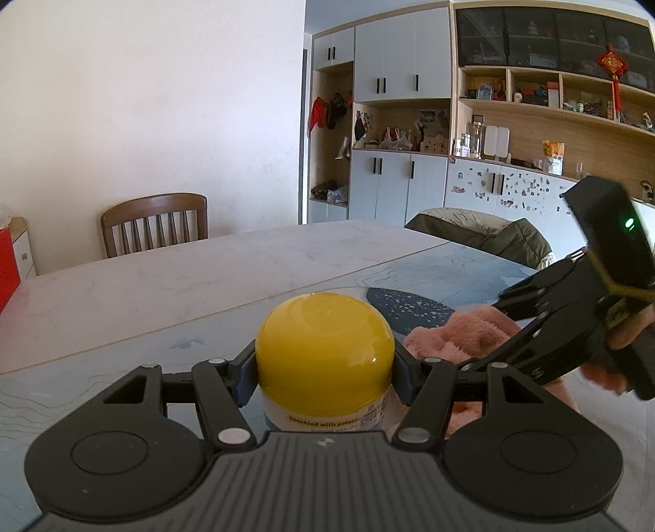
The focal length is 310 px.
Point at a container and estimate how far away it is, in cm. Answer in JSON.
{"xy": [324, 350], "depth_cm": 10.1}
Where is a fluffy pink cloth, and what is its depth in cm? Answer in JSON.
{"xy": [474, 333], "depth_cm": 21.1}
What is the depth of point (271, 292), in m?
0.390
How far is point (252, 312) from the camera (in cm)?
34.2
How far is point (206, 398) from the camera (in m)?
0.074
